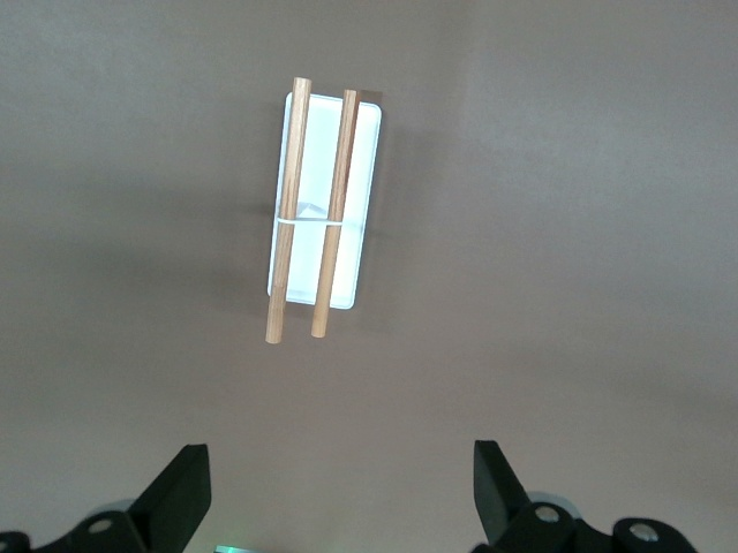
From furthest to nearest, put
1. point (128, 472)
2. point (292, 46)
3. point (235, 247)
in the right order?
1. point (128, 472)
2. point (235, 247)
3. point (292, 46)

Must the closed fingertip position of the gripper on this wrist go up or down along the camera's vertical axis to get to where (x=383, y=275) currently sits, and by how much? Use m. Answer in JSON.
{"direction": "up", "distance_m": 0.069}

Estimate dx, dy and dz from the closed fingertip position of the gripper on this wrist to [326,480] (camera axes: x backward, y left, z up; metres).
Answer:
(-0.458, 0.053, -0.217)

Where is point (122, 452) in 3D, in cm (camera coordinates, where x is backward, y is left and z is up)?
(-60.6, 34.2, -23.4)

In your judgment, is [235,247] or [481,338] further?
[481,338]

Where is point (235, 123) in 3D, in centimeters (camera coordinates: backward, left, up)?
(-49.8, 15.3, 17.7)

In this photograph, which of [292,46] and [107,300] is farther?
[107,300]

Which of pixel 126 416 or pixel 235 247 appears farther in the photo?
pixel 126 416

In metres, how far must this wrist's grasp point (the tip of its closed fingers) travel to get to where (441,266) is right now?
0.399

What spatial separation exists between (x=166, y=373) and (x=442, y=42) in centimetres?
51.9

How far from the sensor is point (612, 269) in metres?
0.547

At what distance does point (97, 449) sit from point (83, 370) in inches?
4.68

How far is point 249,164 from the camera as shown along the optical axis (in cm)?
51.0

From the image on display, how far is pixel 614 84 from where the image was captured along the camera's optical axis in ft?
1.614

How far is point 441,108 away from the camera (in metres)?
0.497

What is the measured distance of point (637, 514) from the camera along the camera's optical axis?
25.29 inches

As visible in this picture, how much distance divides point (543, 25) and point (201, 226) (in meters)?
0.443

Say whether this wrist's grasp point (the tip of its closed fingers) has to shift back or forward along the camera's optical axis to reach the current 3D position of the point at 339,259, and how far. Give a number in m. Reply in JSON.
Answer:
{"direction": "forward", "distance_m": 0.370}

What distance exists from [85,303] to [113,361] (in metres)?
0.081

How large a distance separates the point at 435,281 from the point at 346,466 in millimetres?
287

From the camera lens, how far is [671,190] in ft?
1.715

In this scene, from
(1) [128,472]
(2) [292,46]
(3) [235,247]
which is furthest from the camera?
(1) [128,472]

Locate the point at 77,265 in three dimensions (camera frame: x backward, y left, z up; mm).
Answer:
(-538, 358, 19)

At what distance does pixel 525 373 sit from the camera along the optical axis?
58.3cm

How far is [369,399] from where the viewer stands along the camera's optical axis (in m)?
0.589

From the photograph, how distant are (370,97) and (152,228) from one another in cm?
29.7

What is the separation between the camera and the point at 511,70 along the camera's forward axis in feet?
1.599
